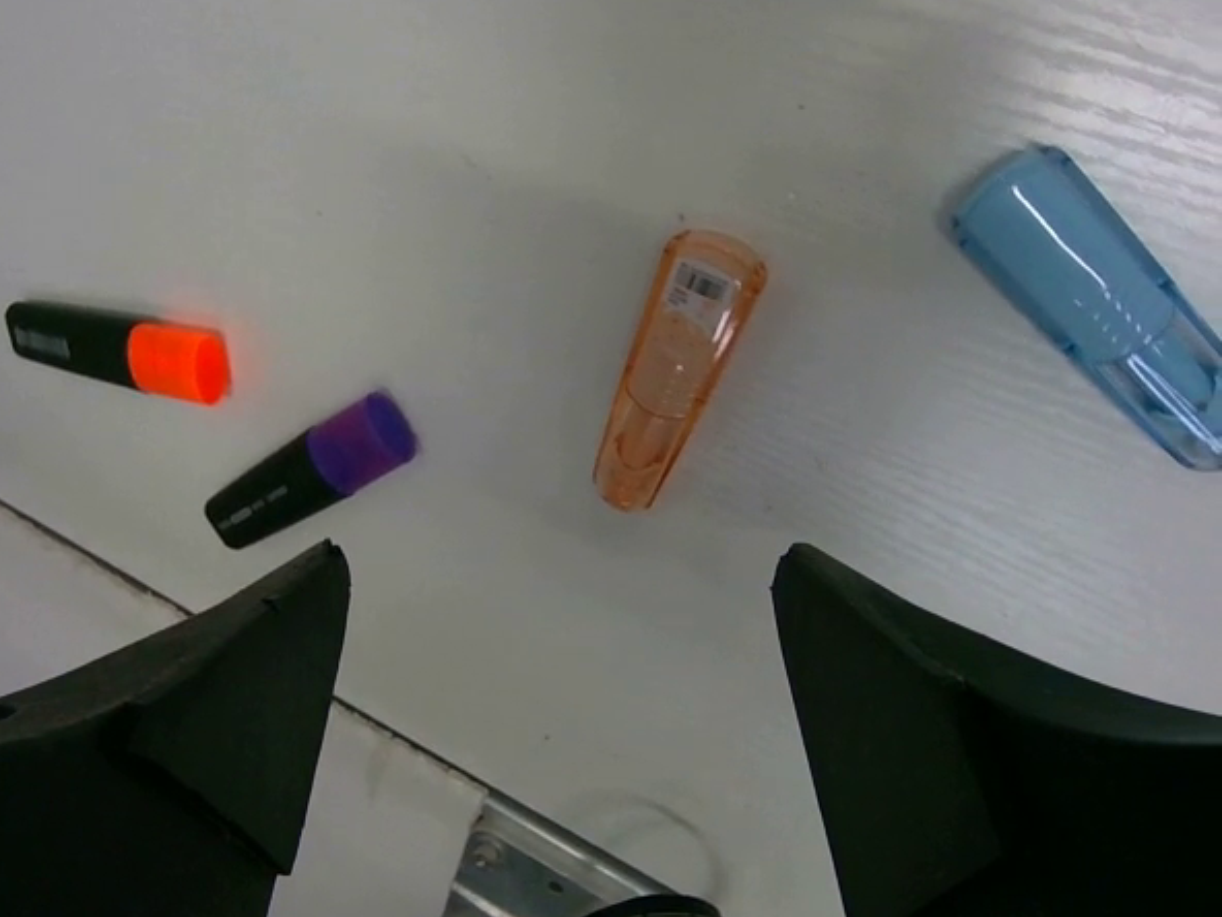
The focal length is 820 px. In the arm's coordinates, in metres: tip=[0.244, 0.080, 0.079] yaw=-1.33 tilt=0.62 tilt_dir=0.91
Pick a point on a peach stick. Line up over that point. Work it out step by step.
Peach stick: pixel (676, 370)
Going straight down, the gripper lands at: (690, 411)
Error right in the picture: about -0.003 m
Error up in the picture: about 0.012 m
Picture right, in the arm's axes = (cos(yaw), sin(yaw)) = (cos(-1.33), sin(-1.33)) = (0.238, -0.971)
Picture up, in the arm's axes = (-sin(yaw), cos(yaw)) = (0.971, 0.238)
Move = error right * picture right + error up * picture up = -0.003 * (0.238, -0.971) + 0.012 * (0.971, 0.238) = (0.011, 0.006) m
Target = tip + move = (0.244, 0.080) + (0.011, 0.006) = (0.255, 0.086) m
Length of the move = sqrt(0.011^2 + 0.006^2) = 0.013 m
Lined up before moving (within 0.02 m)? 0.013 < 0.02, so yes
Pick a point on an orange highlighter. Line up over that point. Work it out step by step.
Orange highlighter: pixel (118, 350)
Going straight down, the gripper lands at: (690, 411)
Error right in the picture: about -0.213 m
Error up in the picture: about -0.002 m
Picture right, in the arm's axes = (cos(yaw), sin(yaw)) = (cos(-1.33), sin(-1.33)) = (0.238, -0.971)
Picture up, in the arm's axes = (-sin(yaw), cos(yaw)) = (0.971, 0.238)
Move = error right * picture right + error up * picture up = -0.213 * (0.238, -0.971) + (-0.002) * (0.971, 0.238) = (-0.053, 0.206) m
Target = tip + move = (0.244, 0.080) + (-0.053, 0.206) = (0.191, 0.286) m
Length of the move = sqrt((-0.053)^2 + 0.206^2) = 0.213 m
Lined up before moving (within 0.02 m)? 0.213 >= 0.02, so no
